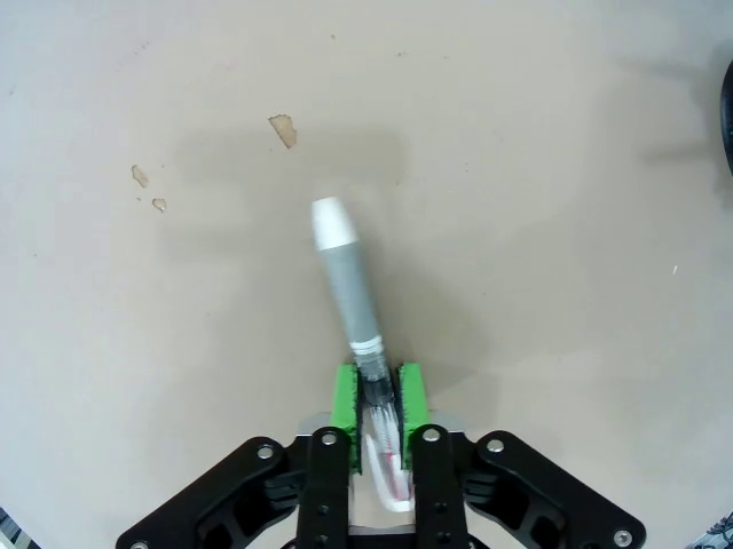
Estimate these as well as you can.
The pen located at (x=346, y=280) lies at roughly 0.136 m from the camera.
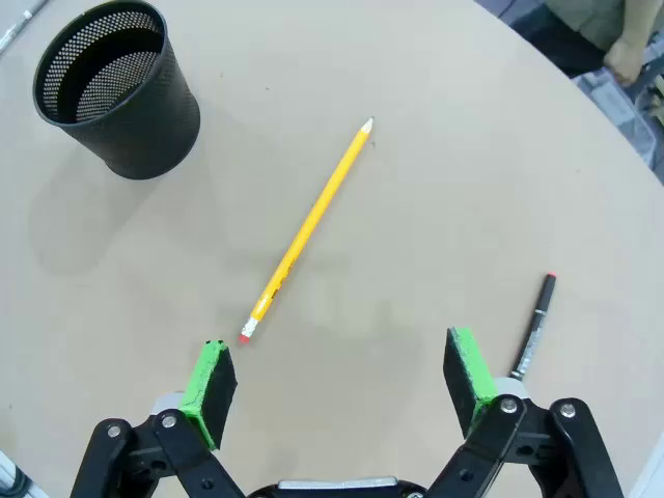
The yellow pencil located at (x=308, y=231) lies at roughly 0.247 m from the camera.
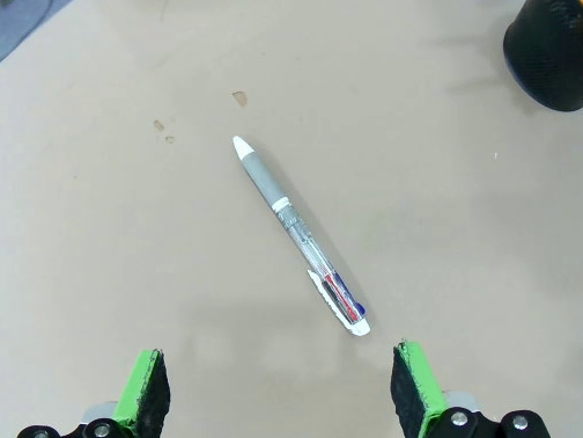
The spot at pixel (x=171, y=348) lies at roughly 0.242 m from the camera.
